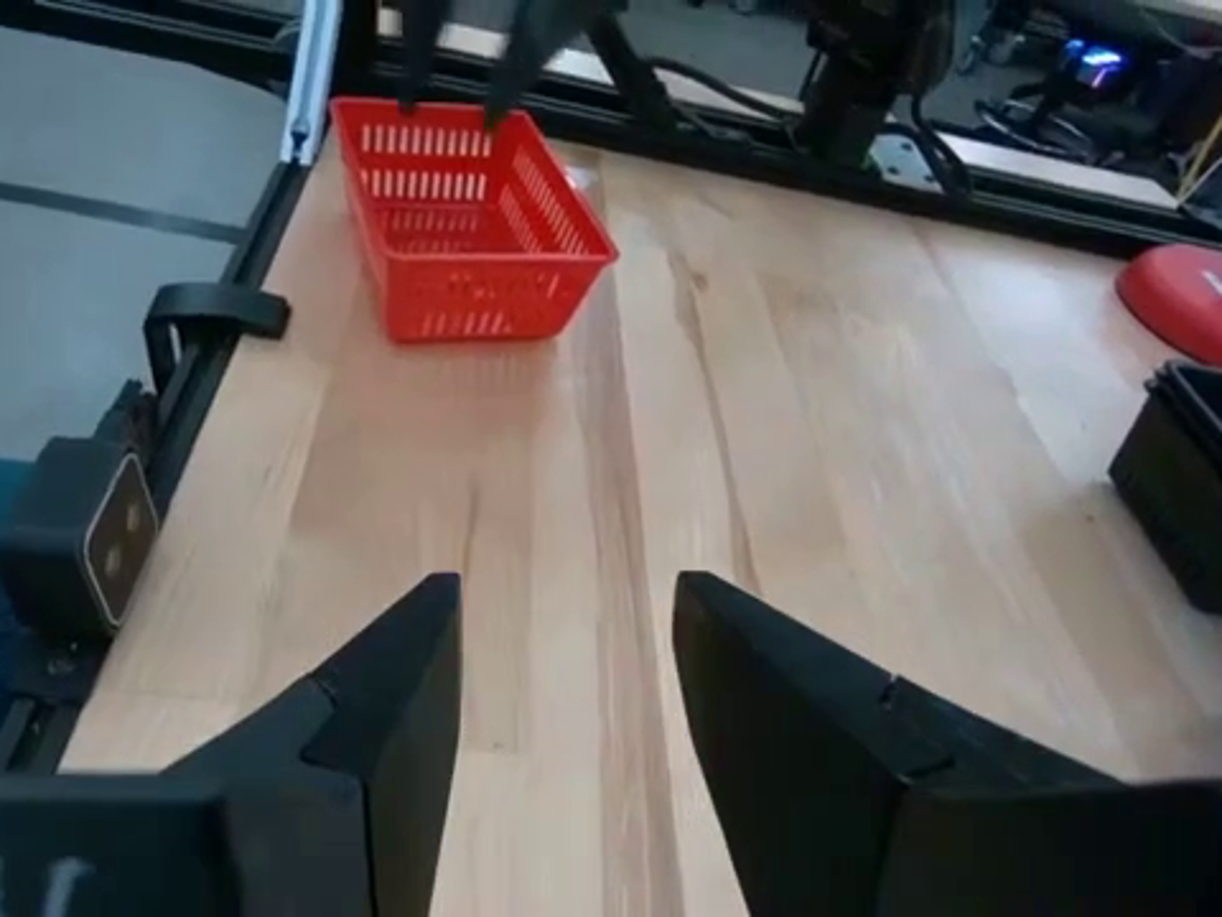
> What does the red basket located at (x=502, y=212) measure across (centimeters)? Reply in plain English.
Something like 11.1 centimetres.
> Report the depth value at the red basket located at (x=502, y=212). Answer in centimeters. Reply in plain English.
47.7 centimetres from the camera.
